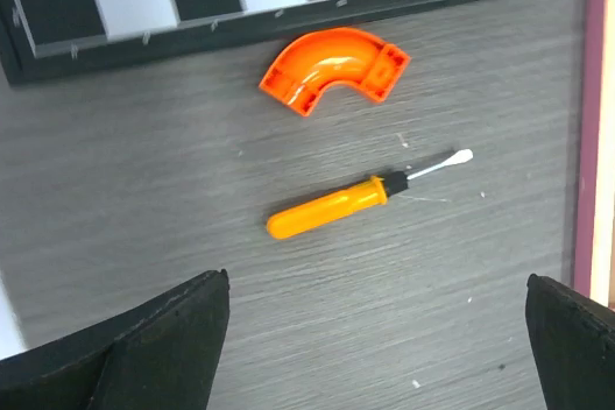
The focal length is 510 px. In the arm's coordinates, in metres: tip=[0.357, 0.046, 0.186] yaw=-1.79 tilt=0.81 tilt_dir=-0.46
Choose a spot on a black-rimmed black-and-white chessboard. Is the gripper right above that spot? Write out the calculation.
Black-rimmed black-and-white chessboard: at (98, 4)
Spot straight below the gripper: (315, 226)
Error right in the image ~ -0.114 m
Error up in the image ~ 0.121 m
Image right, in the arm's axes = (cos(yaw), sin(yaw)) = (cos(-1.79), sin(-1.79)) = (-0.217, -0.976)
Image up, in the arm's axes = (-sin(yaw), cos(yaw)) = (0.976, -0.217)
Move = error right * image right + error up * image up = -0.114 * (-0.217, -0.976) + 0.121 * (0.976, -0.217) = (0.143, 0.085) m
Goal = tip + move = (0.357, 0.046) + (0.143, 0.085) = (0.500, 0.131) m
Length of the move = sqrt(0.143**2 + 0.085**2) = 0.166 m
Lined up (within 0.02 m)? 0.166 >= 0.02, so no
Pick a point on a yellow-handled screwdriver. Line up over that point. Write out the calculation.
Yellow-handled screwdriver: at (354, 198)
Spot straight below the gripper: (315, 226)
Error right in the image ~ 0.024 m
Error up in the image ~ 0.017 m
Image right, in the arm's axes = (cos(yaw), sin(yaw)) = (cos(-1.79), sin(-1.79)) = (-0.217, -0.976)
Image up, in the arm's axes = (-sin(yaw), cos(yaw)) = (0.976, -0.217)
Move = error right * image right + error up * image up = 0.024 * (-0.217, -0.976) + 0.017 * (0.976, -0.217) = (0.011, -0.027) m
Goal = tip + move = (0.357, 0.046) + (0.011, -0.027) = (0.368, 0.019) m
Length of the move = sqrt(0.011**2 + (-0.027)**2) = 0.029 m
Already lined up (within 0.02 m)? 0.029 >= 0.02, so no
